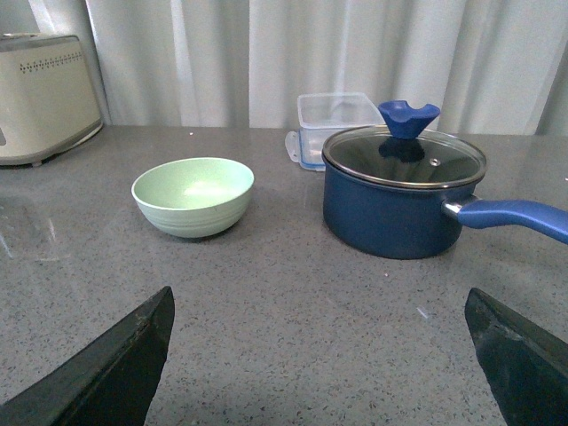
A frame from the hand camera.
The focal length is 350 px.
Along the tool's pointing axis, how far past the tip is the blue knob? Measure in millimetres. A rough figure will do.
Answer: 264
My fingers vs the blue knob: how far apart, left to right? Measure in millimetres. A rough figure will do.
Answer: right: 109
